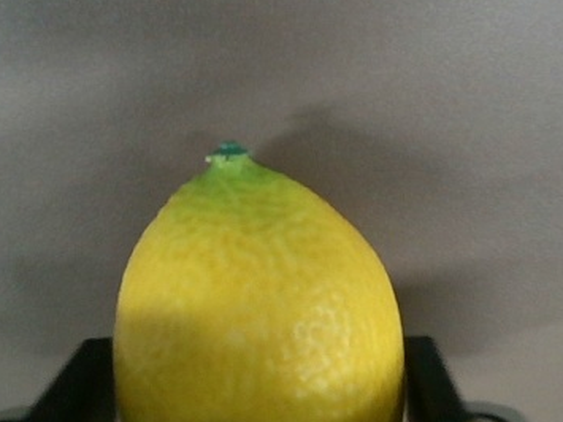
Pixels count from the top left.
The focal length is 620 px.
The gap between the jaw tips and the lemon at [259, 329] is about 5.2 cm.
